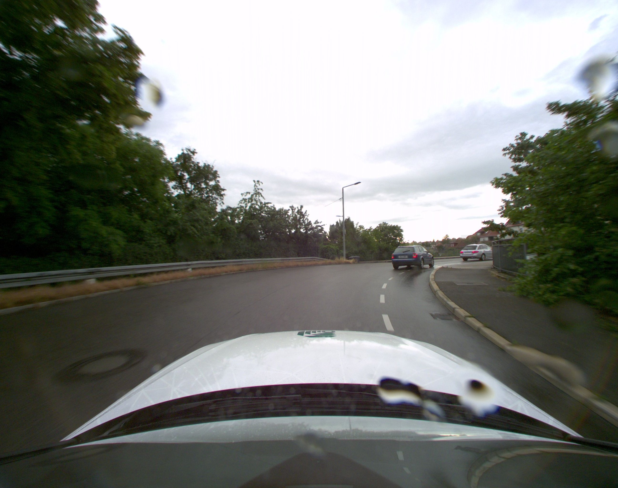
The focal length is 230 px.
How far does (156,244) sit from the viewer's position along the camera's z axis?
1244 cm

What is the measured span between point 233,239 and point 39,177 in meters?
11.5

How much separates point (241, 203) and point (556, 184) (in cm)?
2036

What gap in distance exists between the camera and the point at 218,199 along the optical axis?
19.7m

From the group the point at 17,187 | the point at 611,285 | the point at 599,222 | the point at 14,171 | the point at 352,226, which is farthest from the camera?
the point at 352,226

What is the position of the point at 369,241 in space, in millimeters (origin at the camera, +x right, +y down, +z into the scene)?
(7229, -88, 29750)

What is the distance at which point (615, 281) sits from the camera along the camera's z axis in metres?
4.53

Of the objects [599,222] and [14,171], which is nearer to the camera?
[599,222]

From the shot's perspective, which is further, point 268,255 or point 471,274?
point 268,255

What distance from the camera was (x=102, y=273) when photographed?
743cm

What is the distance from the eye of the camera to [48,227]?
7995 millimetres

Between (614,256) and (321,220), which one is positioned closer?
(614,256)

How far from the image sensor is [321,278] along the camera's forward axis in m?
10.6

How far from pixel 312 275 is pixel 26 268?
10829 millimetres

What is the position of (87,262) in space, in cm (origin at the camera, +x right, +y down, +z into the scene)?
(-965, 85, 987)

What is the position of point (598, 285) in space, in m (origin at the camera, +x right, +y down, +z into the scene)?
(5.38, 0.79, 4.36)

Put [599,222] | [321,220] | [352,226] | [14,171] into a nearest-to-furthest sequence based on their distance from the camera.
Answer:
1. [599,222]
2. [14,171]
3. [321,220]
4. [352,226]

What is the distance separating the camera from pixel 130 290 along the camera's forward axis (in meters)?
7.71

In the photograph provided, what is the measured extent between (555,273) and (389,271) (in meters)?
7.59

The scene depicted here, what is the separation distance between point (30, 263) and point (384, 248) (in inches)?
1186

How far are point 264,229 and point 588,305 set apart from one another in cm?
1854

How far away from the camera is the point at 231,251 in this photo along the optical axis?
1721cm

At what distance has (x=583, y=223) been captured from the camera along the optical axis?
6.71 metres
